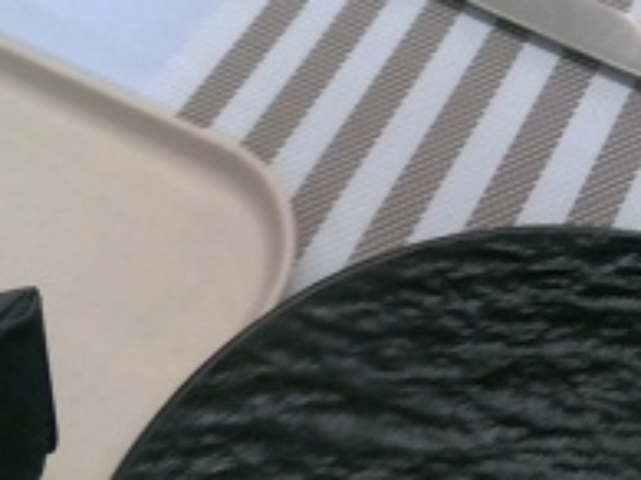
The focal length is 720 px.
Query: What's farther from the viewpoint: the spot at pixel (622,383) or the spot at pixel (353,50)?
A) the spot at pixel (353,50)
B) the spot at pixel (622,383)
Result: A
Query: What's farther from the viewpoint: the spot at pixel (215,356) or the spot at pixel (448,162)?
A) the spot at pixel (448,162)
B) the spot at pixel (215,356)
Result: A
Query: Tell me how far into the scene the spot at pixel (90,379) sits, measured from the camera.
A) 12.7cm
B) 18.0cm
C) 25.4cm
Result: B
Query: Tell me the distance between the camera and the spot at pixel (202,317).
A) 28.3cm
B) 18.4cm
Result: B
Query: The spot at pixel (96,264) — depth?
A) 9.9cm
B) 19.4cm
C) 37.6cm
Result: B
